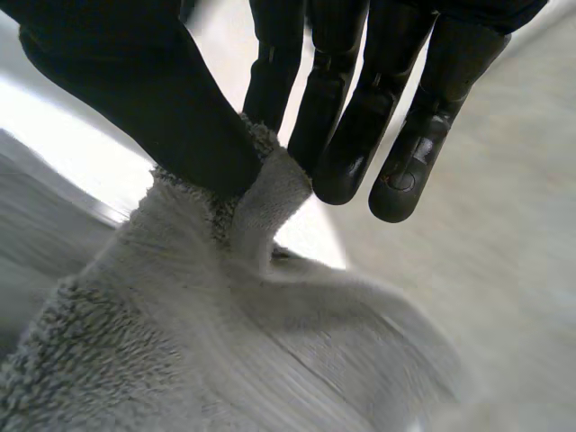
Work out how far the spot at pixel <548, 121> is from the camera's viewpoint. Give it in millimeters. Reply in plain English.
=> Looks like 641 mm.
Would you say the spot at pixel <541, 301> is behind the spot at pixel <387, 251>, depth-wise, from the camera's view?
=> No.
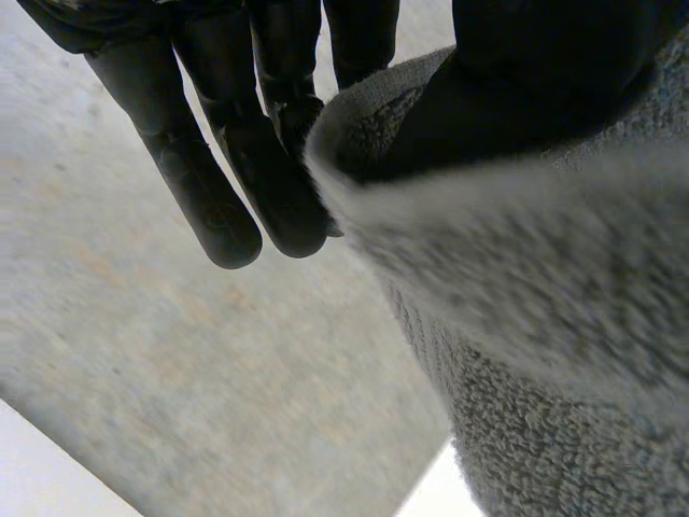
Work out how far the spot at pixel <38, 456> is from the camera's viewpoint. Give it in millimeters. Reply in plain English.
=> Looks like 585 mm.
